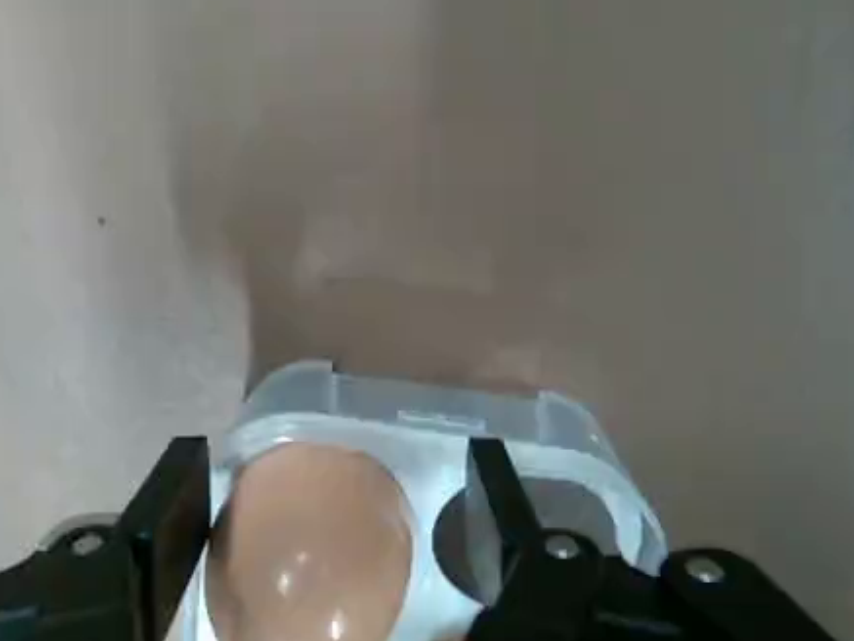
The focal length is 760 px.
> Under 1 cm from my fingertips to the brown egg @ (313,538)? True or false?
false
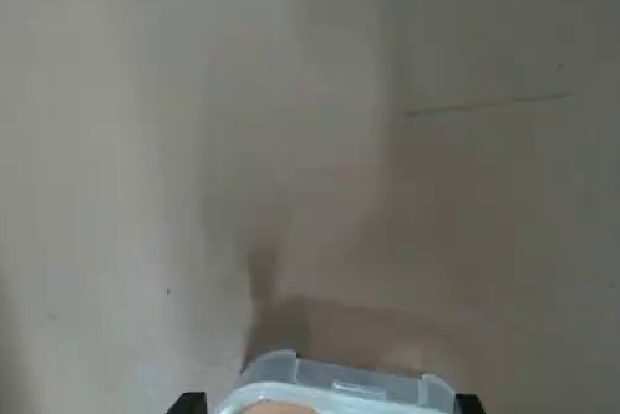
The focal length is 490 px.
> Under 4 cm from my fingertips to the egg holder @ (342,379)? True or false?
true
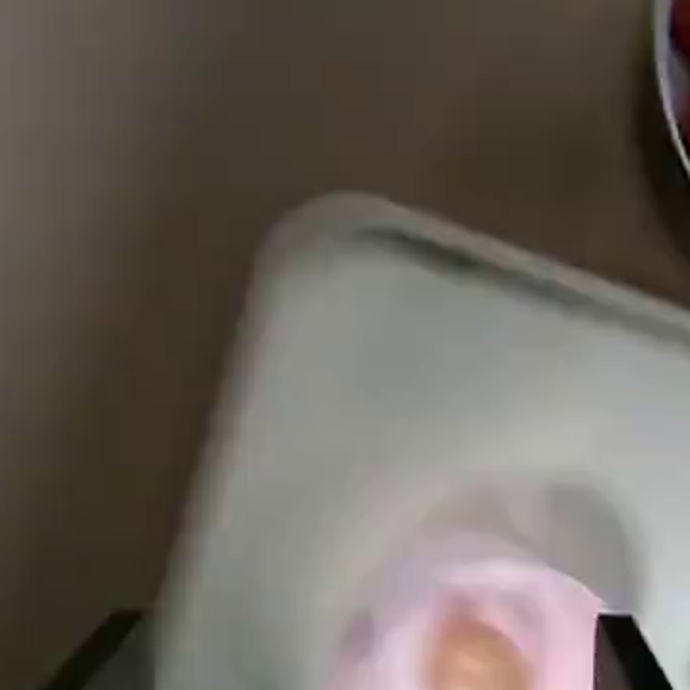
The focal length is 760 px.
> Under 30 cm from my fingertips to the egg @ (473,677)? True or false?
true
